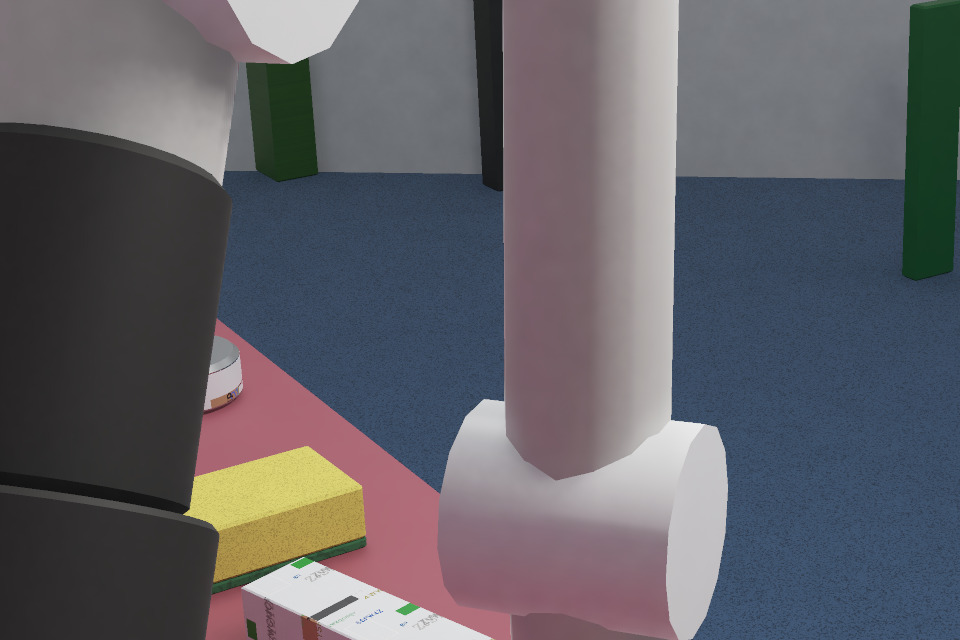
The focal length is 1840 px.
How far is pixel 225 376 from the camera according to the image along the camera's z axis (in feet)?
4.250

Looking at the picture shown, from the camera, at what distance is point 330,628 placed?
3.027ft

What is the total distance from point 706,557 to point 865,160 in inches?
130.19

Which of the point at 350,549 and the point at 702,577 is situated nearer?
the point at 702,577

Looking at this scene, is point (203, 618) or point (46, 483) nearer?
point (46, 483)

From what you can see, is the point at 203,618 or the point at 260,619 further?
the point at 260,619

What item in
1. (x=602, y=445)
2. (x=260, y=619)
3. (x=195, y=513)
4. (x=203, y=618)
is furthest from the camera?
(x=195, y=513)

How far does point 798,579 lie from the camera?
2.276 meters

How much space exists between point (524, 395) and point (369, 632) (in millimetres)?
285

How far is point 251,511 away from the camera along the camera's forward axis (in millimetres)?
1051

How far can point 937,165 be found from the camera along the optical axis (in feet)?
10.597

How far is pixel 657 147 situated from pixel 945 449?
6.782 feet

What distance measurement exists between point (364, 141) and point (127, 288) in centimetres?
379.2

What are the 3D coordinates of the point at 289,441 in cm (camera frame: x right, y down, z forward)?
(-12.9, 8.2, 124.3)

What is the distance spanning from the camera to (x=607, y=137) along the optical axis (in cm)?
63.8

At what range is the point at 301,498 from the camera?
1.064 meters

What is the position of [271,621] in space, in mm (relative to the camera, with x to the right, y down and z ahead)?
(-109, 157, 957)

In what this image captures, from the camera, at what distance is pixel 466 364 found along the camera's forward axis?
301.6 centimetres

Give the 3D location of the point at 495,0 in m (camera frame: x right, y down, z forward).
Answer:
(0.032, -0.664, 3.823)

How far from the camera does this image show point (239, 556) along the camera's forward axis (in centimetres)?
104.6

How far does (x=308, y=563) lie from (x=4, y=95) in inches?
25.08

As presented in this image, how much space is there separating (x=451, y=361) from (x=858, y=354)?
0.662 metres

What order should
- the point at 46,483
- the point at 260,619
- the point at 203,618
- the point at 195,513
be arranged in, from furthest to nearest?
the point at 195,513 → the point at 260,619 → the point at 203,618 → the point at 46,483
